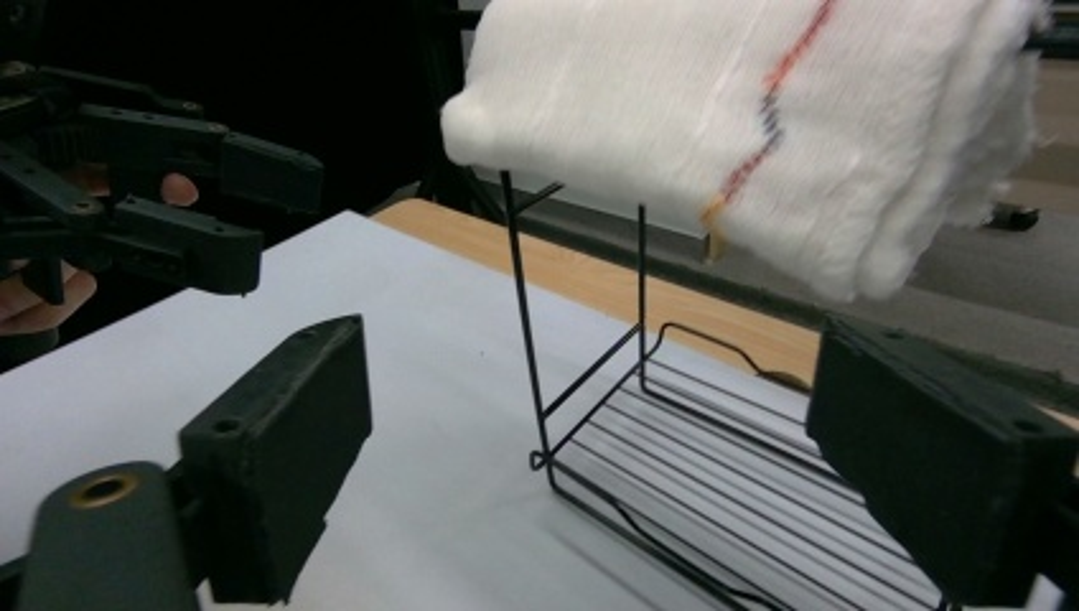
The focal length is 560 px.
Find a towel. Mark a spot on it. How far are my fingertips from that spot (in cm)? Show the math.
Where the fingertips would meet: pixel (582, 337), depth ≈ 11.2 cm
Towel: pixel (749, 115), depth ≈ 12.5 cm
Forward = object depth - fingertip depth = 12.5 - 11.2 = 1.3 cm
Right of the fingertips ≈ 3.9 cm
Down from the fingertips ≈ -4.9 cm
Total distance = √(forward² + right² + down²) = √(1.3² + 3.9² + (-4.9)²) = 6.4 cm
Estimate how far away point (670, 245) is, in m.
1.76
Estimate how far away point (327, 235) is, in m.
0.67
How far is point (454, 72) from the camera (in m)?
1.51
